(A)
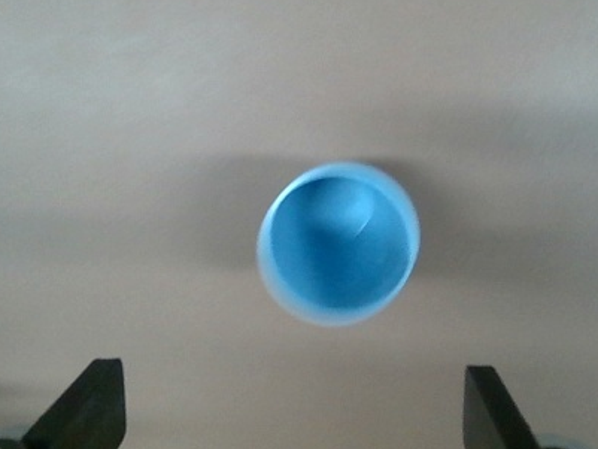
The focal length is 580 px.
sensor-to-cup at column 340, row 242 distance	15.6 inches.
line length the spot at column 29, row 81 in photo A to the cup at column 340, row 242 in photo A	9.2 inches.
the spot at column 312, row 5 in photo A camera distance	14.4 inches.
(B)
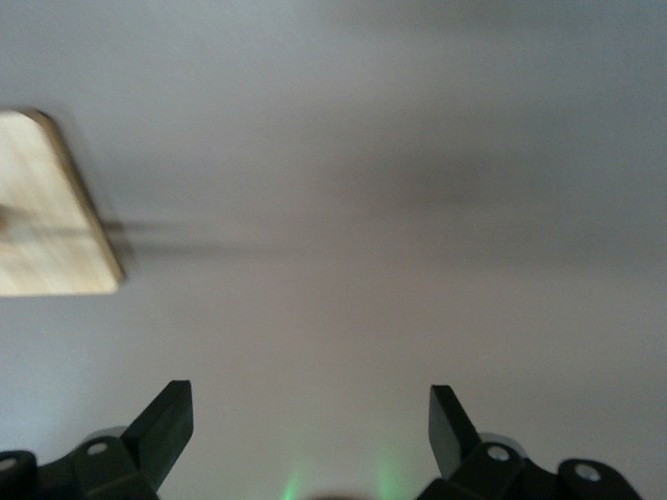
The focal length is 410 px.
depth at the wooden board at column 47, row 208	12.5 inches.
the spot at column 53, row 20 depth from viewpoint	9.9 inches.
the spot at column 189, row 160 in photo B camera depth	11.8 inches.
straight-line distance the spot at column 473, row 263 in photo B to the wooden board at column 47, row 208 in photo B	13.7 inches.
